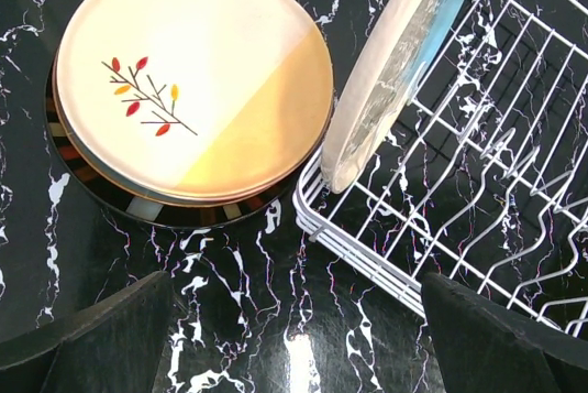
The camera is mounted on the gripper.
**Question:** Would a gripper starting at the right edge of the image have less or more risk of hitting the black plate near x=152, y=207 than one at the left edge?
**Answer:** Less

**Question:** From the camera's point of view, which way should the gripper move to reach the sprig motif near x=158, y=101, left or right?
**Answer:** Left

